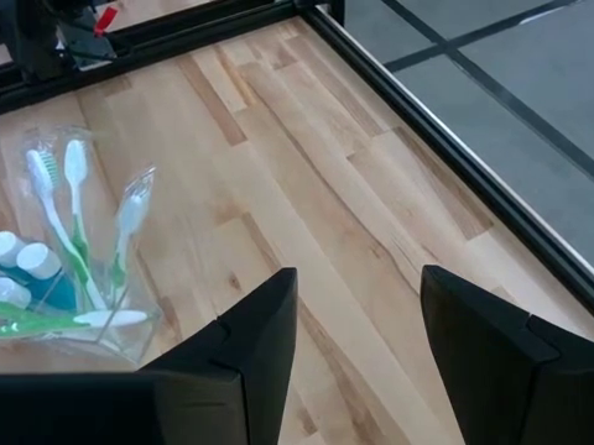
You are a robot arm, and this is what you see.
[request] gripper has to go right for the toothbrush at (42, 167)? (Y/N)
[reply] N.
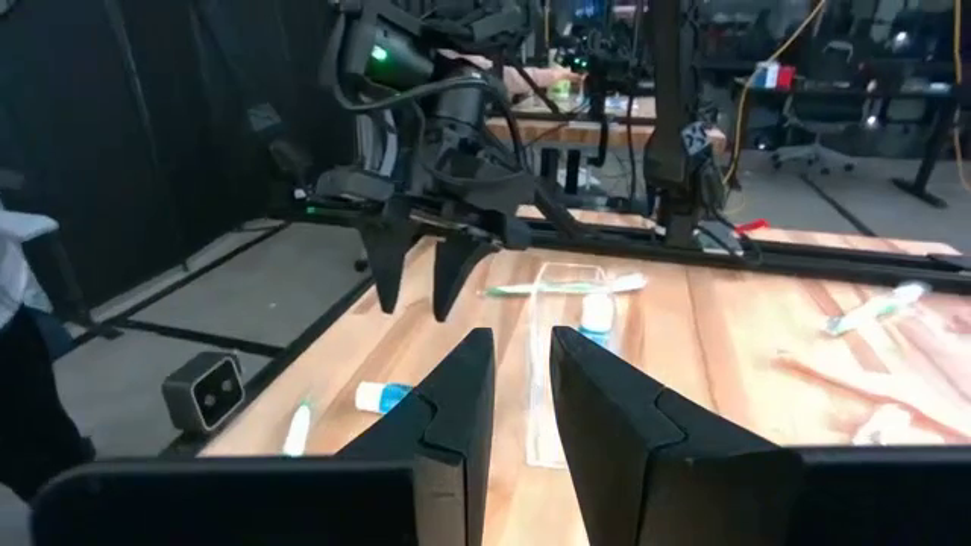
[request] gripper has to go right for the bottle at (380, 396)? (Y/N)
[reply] N.
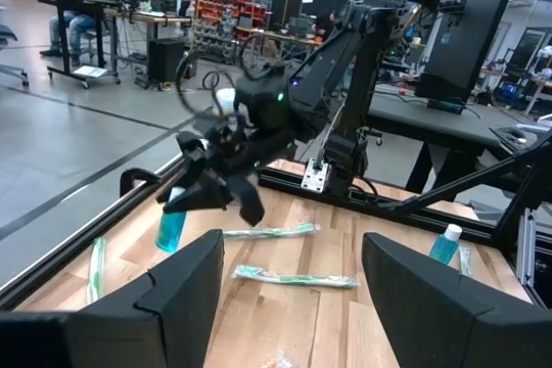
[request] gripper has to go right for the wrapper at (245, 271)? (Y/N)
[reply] N.
